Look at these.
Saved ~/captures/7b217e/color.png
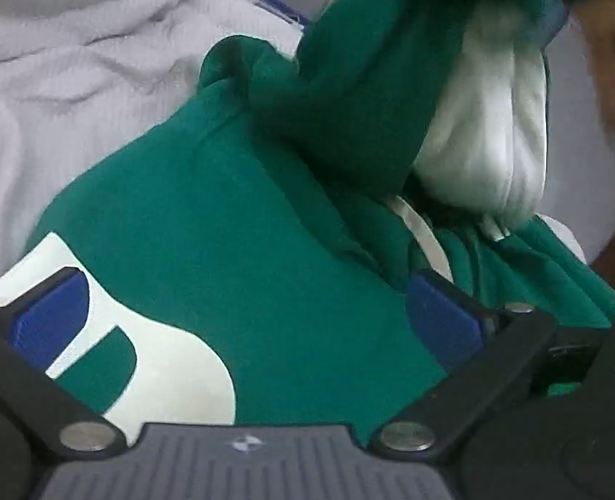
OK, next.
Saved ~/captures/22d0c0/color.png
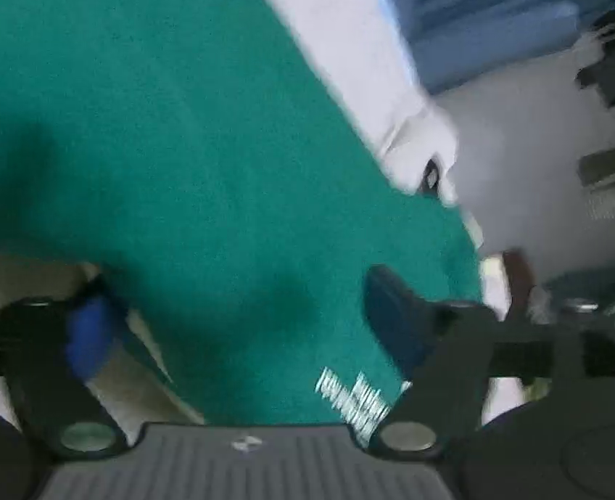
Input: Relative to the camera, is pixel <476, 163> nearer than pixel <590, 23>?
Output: No
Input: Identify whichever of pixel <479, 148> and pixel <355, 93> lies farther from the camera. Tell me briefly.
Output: Probably pixel <479, 148>.
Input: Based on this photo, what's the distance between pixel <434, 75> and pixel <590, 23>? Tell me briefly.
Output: I'd say 69.4 centimetres.
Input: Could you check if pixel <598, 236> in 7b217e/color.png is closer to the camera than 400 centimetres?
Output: Yes
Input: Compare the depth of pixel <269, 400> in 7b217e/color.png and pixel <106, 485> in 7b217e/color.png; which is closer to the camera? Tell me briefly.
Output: Pixel <106, 485> in 7b217e/color.png is in front.
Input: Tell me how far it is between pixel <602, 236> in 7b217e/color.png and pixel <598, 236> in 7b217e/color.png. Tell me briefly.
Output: About 1.9 centimetres.
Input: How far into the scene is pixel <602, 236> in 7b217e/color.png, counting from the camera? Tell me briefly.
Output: Roughly 227.3 centimetres from the viewpoint.
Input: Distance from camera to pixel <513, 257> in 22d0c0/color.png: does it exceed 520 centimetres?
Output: No
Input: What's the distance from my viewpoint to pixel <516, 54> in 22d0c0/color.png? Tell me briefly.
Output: Around 152.4 centimetres.
